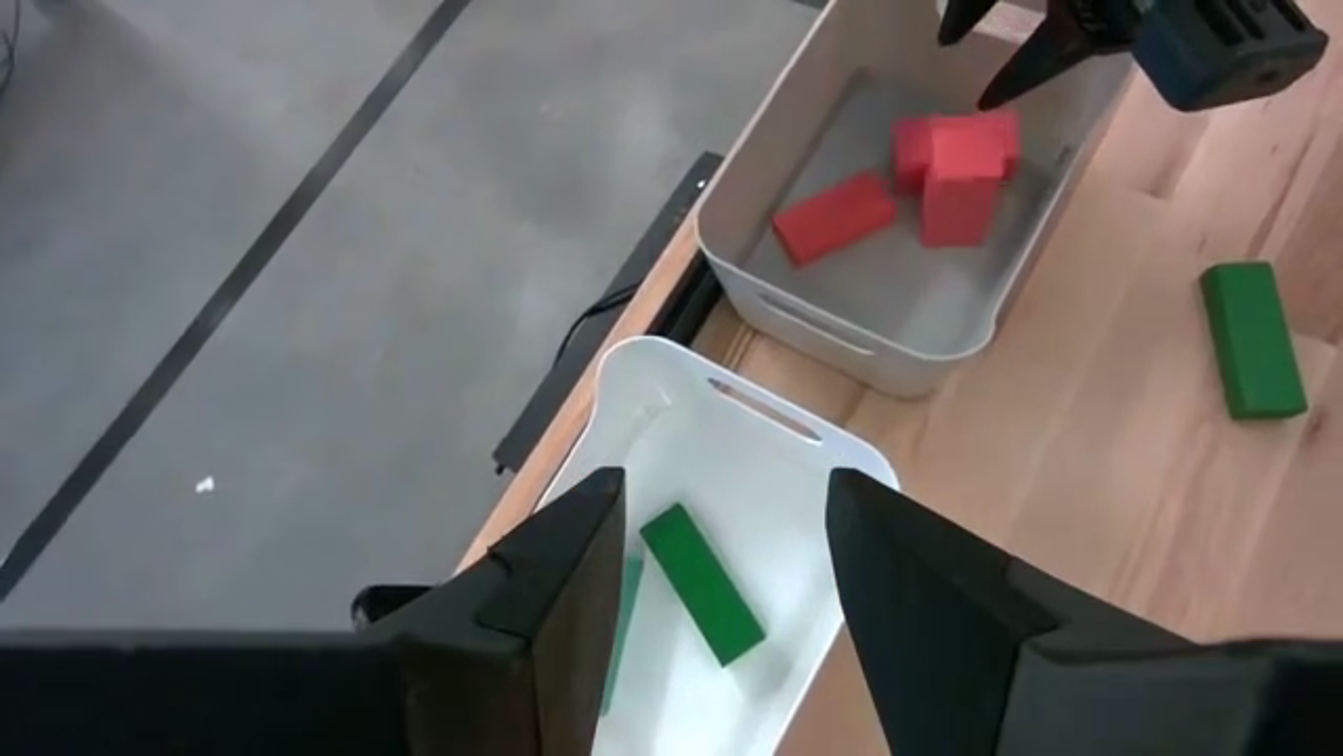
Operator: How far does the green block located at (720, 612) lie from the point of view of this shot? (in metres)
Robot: 0.314 m.
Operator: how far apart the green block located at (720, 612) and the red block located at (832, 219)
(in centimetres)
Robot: 21.1 cm.
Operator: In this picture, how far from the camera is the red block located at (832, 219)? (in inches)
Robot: 14.4 in.
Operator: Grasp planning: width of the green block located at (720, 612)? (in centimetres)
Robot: 2.4 cm.
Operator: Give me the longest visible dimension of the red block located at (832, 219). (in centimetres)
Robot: 6.5 cm.
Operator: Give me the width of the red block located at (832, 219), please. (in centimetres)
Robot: 3.1 cm.
